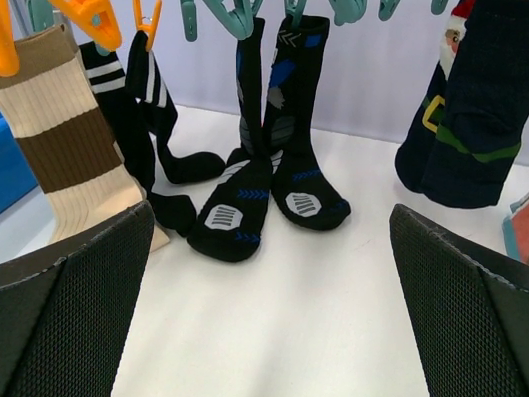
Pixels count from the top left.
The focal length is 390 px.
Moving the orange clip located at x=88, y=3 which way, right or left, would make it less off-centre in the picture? Right
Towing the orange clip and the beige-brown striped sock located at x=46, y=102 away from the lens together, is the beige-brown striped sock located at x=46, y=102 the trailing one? No
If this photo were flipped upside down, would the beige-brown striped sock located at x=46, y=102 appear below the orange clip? No
